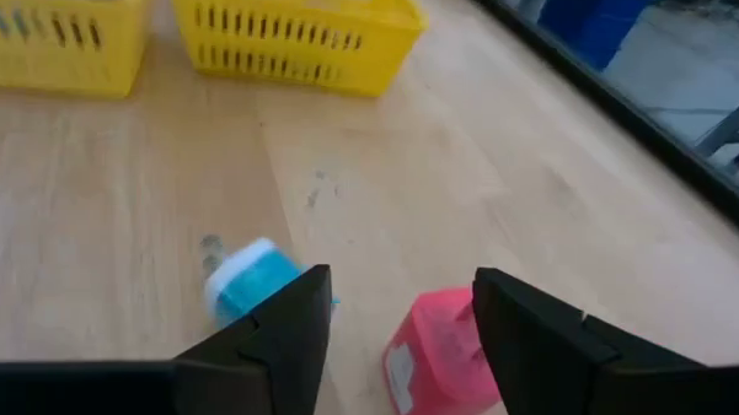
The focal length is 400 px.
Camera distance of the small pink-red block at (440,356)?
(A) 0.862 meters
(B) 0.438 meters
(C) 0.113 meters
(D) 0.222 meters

C

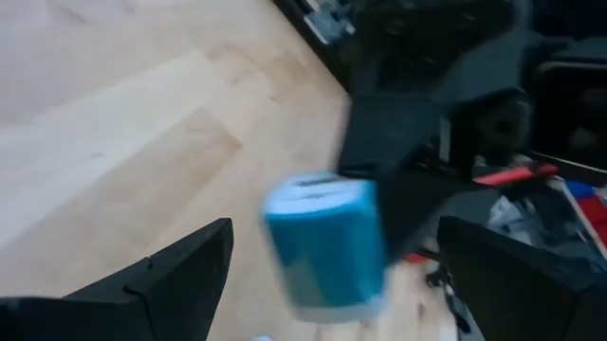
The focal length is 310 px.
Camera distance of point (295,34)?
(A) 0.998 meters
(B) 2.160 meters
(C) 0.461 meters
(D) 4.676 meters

C

